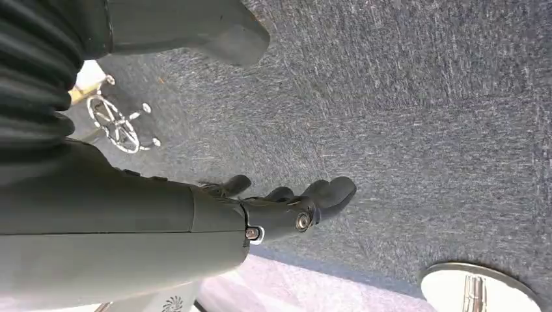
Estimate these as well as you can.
lens-to-point [135, 81] distance (m): 1.050
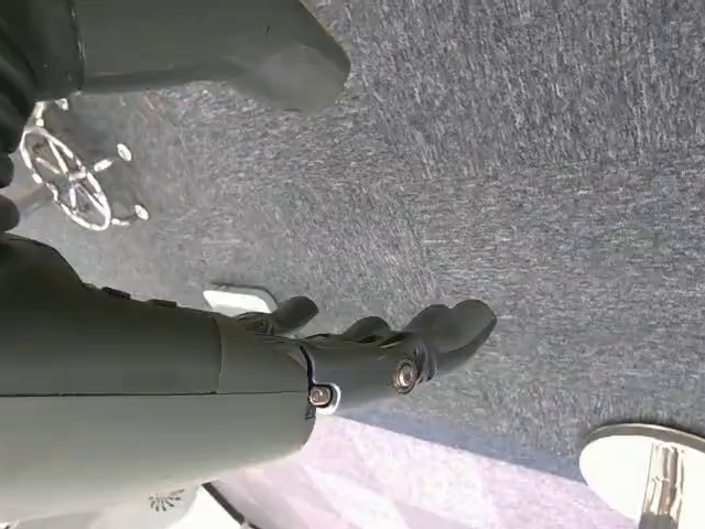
lens-to-point [156, 246] distance (m): 1.319
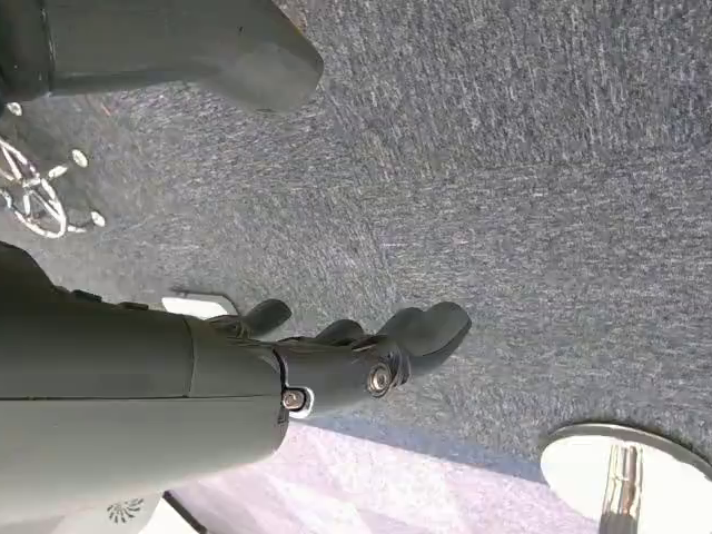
lens-to-point [46, 181] distance (m): 1.139
